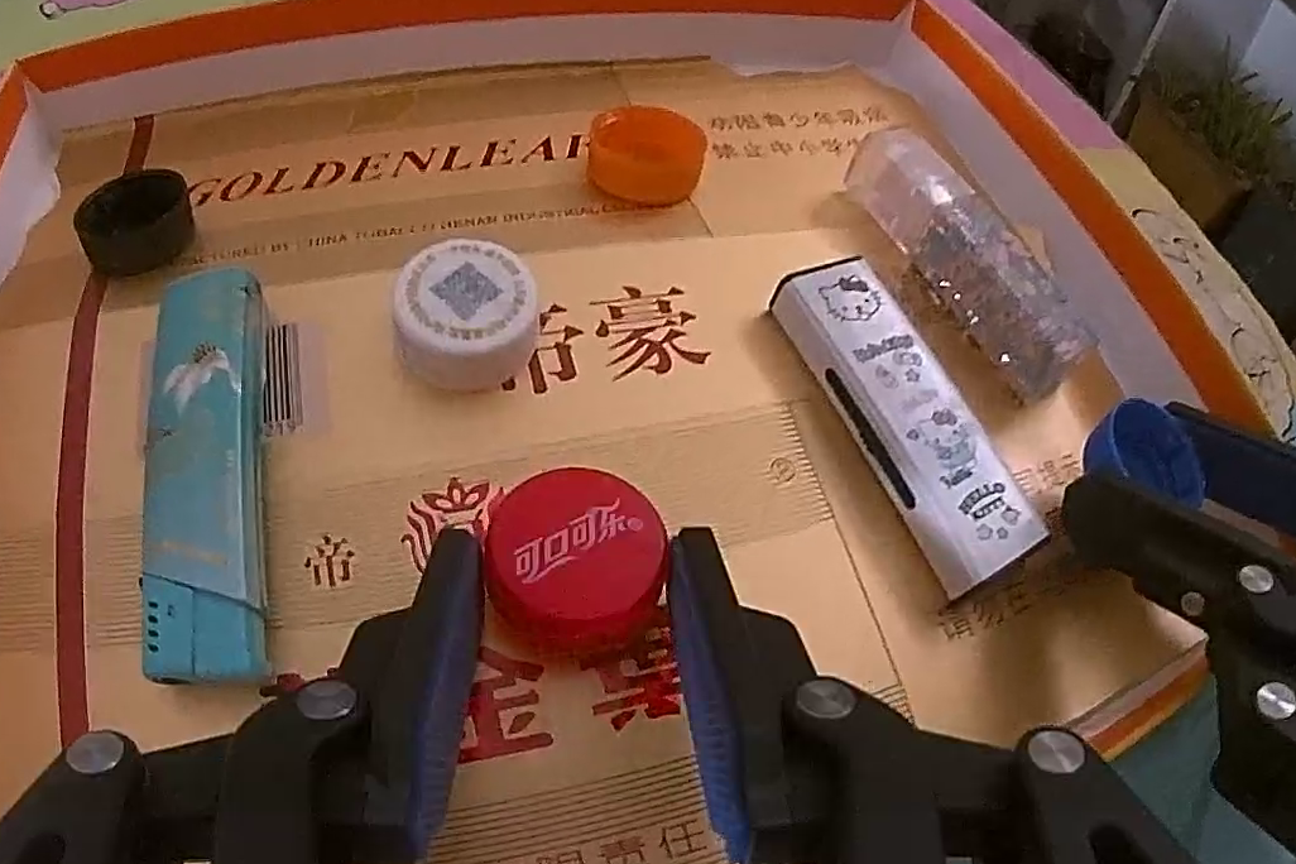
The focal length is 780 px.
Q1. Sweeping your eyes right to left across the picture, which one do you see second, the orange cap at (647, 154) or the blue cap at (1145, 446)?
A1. the orange cap

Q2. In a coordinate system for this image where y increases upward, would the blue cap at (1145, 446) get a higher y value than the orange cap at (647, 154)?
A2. no

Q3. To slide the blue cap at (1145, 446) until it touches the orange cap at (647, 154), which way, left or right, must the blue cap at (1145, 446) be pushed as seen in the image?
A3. left

